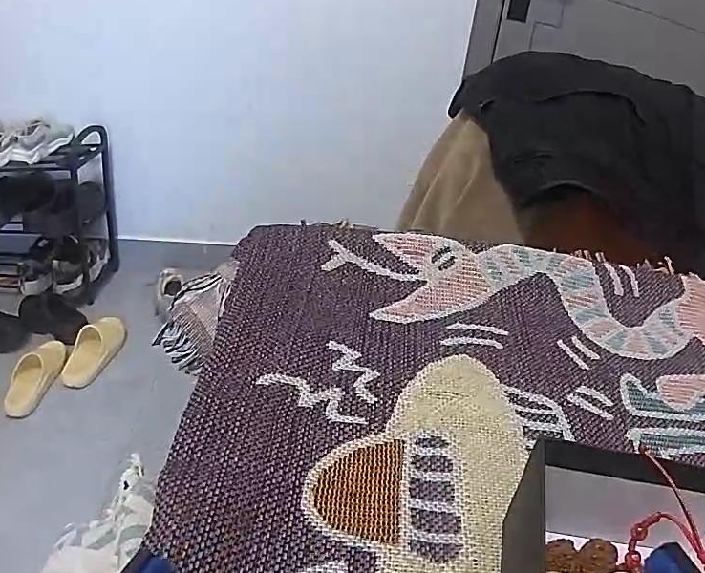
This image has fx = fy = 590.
| distance from camera to the patterned cloth @ x=314, y=350 (centimetres) | 35.6 |
| foreground pick, pixel x=421, y=22 vs pixel x=500, y=194 | pixel x=500, y=194 |
| proximity winner pixel x=570, y=229 vs pixel x=239, y=346 | pixel x=239, y=346 |
| estimated depth of pixel x=388, y=78 (centimetres) | 159.7 |
| pixel x=361, y=104 depth value (centimetres) | 163.9 |
| range to pixel x=152, y=239 (centimetres) | 187.2 |
